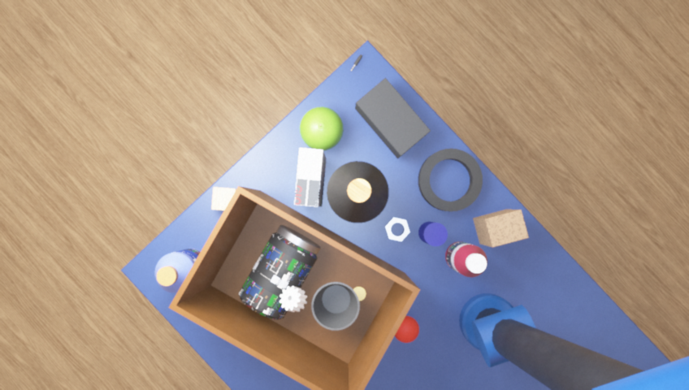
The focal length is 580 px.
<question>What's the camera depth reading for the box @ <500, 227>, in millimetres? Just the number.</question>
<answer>961</answer>
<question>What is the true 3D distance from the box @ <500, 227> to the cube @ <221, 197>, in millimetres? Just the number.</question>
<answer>478</answer>
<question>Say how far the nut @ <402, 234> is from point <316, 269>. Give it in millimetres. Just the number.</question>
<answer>167</answer>
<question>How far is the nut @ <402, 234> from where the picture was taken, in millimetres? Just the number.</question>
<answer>1035</answer>
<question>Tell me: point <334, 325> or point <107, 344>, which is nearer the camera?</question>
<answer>point <334, 325></answer>
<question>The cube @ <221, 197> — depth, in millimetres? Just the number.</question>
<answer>1018</answer>
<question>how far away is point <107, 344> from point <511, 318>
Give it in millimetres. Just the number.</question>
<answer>1219</answer>
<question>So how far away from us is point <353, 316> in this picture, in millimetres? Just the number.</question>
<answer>985</answer>
